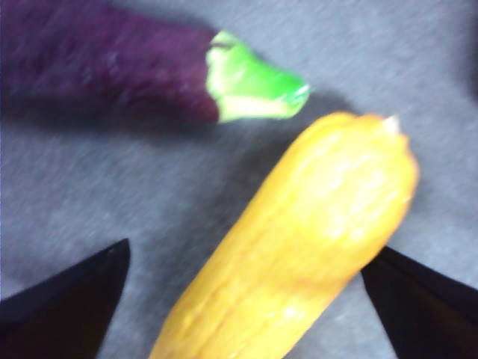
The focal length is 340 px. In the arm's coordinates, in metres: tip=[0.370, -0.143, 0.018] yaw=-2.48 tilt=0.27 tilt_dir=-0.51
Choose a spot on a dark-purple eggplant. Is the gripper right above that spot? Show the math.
Dark-purple eggplant: at (97, 67)
Spot straight below the gripper: (244, 248)
Gap right in the picture: about -0.042 m
Gap up in the picture: about 0.065 m
Picture right, in the arm's axes = (cos(yaw), sin(yaw)) = (cos(-2.48), sin(-2.48)) = (-0.789, -0.614)
Picture up, in the arm's axes = (-sin(yaw), cos(yaw)) = (0.614, -0.789)
Move = gap right * picture right + gap up * picture up = -0.042 * (-0.789, -0.614) + 0.065 * (0.614, -0.789) = (0.073, -0.025) m
Goal = tip + move = (0.370, -0.143) + (0.073, -0.025) = (0.443, -0.168) m
Length of the move = sqrt(0.073^2 + (-0.025)^2) = 0.077 m
Lined up (within 0.02 m)? 0.077 >= 0.02, so no
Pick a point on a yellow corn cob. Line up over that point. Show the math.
Yellow corn cob: at (298, 254)
Spot straight below the gripper: (244, 248)
Gap right in the picture: about 0.019 m
Gap up in the picture: about 0.008 m
Picture right, in the arm's axes = (cos(yaw), sin(yaw)) = (cos(-2.48), sin(-2.48)) = (-0.789, -0.614)
Picture up, in the arm's axes = (-sin(yaw), cos(yaw)) = (0.614, -0.789)
Move = gap right * picture right + gap up * picture up = 0.019 * (-0.789, -0.614) + 0.008 * (0.614, -0.789) = (-0.010, -0.018) m
Goal = tip + move = (0.370, -0.143) + (-0.010, -0.018) = (0.360, -0.161) m
Length of the move = sqrt((-0.010)^2 + (-0.018)^2) = 0.021 m
Lined up already (within 0.02 m)? 0.021 >= 0.02, so no
